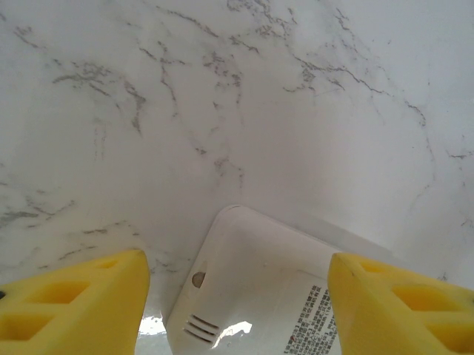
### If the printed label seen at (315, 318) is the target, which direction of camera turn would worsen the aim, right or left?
left

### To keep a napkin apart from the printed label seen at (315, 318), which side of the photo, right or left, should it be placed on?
left

